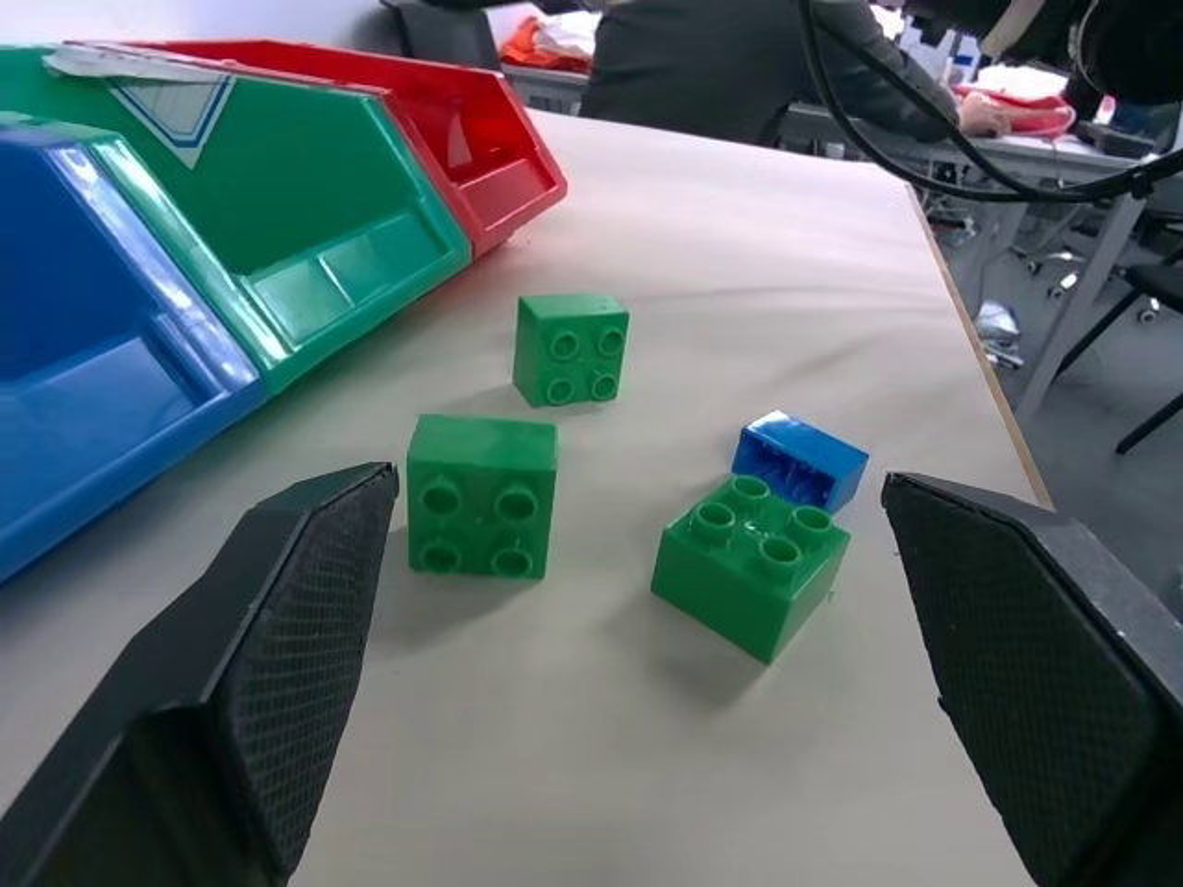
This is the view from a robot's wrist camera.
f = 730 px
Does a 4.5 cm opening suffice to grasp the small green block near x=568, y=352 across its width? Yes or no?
Yes.

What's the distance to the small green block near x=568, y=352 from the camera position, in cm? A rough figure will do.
23 cm.

